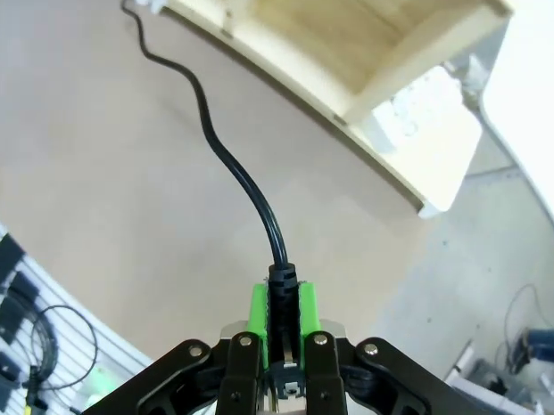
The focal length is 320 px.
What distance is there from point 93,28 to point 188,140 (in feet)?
0.85

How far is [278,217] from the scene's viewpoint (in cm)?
43.5

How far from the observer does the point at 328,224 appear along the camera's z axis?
0.45 metres

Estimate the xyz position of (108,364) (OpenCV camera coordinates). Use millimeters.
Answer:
(-309, 284, 485)

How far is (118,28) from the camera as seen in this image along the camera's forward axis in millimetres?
405

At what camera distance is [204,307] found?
0.40 m

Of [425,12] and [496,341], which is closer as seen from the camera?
[425,12]

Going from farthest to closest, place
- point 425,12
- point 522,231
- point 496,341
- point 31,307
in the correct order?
1. point 522,231
2. point 496,341
3. point 31,307
4. point 425,12

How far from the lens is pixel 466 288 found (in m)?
1.54

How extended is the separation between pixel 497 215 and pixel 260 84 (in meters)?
1.81

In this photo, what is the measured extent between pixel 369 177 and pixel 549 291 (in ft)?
7.76

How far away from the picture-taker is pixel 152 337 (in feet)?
1.26

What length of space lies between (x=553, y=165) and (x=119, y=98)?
0.98 m

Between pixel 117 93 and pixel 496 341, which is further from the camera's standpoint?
pixel 496 341

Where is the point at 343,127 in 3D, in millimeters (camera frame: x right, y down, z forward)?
(89, -107, 417)

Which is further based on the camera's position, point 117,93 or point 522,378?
point 522,378

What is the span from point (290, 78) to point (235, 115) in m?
0.09

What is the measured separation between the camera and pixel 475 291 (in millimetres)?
1557

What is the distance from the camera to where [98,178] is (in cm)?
38.7

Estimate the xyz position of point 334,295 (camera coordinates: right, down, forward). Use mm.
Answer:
(82, 124, 442)

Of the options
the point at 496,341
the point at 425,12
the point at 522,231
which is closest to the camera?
the point at 425,12

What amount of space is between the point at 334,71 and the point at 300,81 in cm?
5.1

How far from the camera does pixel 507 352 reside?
1.60 metres
